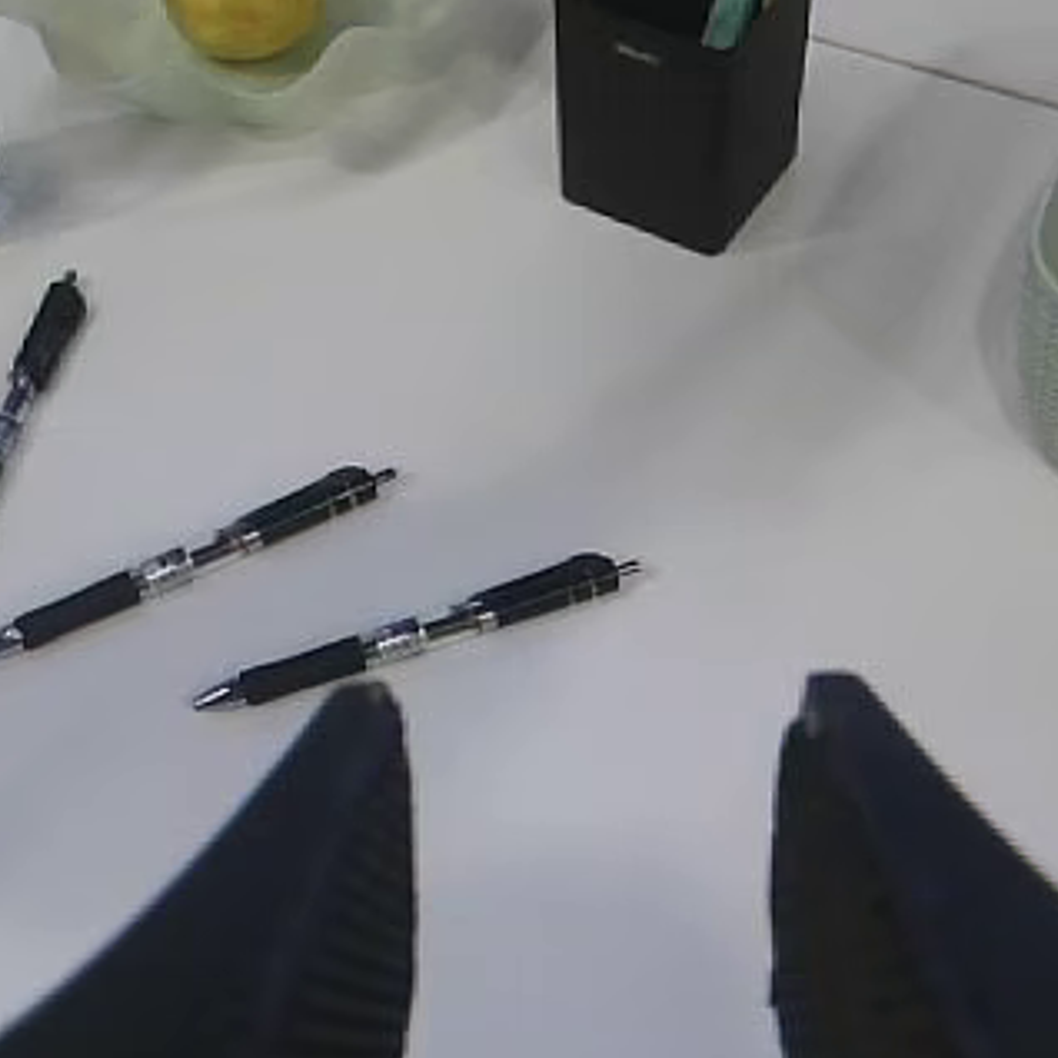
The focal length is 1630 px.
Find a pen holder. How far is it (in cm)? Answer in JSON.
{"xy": [677, 128], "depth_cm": 60.3}
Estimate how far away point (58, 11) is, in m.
0.71
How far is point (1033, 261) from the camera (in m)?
0.51
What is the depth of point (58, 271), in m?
0.65
